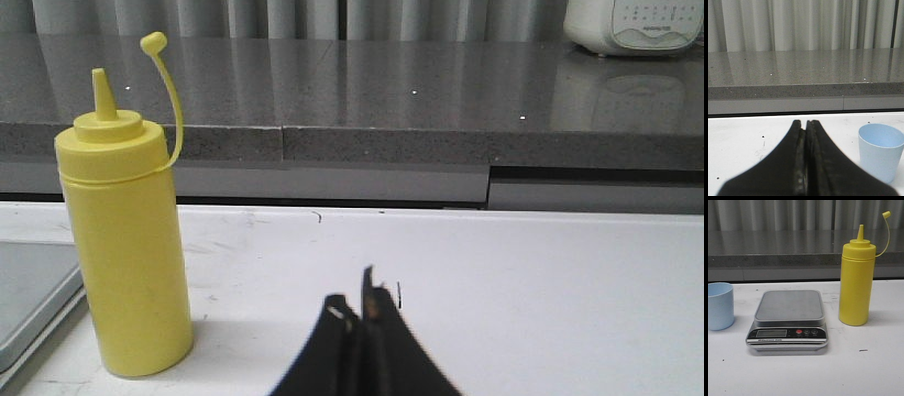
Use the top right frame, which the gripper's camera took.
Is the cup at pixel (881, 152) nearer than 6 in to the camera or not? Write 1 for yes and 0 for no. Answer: 0
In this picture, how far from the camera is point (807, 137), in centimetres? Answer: 11.5 cm
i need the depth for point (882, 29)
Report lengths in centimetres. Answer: 111.1 cm
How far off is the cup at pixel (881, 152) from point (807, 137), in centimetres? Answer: 24.1 cm
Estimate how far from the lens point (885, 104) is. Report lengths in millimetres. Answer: 596 mm
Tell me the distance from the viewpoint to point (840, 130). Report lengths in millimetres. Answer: 511 mm
